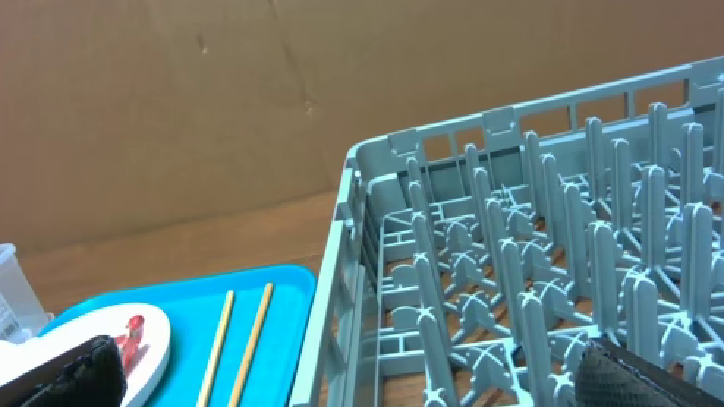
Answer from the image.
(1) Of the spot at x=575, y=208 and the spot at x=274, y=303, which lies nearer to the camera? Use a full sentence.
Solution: Between the spot at x=575, y=208 and the spot at x=274, y=303, the one closer to the camera is the spot at x=575, y=208.
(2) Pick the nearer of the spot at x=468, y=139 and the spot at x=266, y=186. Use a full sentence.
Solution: Out of the spot at x=468, y=139 and the spot at x=266, y=186, closest to the camera is the spot at x=468, y=139.
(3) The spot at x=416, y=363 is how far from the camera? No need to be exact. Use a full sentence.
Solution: Relative to the camera, the spot at x=416, y=363 sits at a depth of 33 centimetres.
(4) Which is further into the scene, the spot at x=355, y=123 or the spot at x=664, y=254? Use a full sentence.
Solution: Between the spot at x=355, y=123 and the spot at x=664, y=254, the greater distance from the camera belongs to the spot at x=355, y=123.
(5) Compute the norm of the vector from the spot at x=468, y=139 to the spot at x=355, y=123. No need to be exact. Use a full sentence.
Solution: Between the spot at x=468, y=139 and the spot at x=355, y=123, the distance is 16 centimetres.
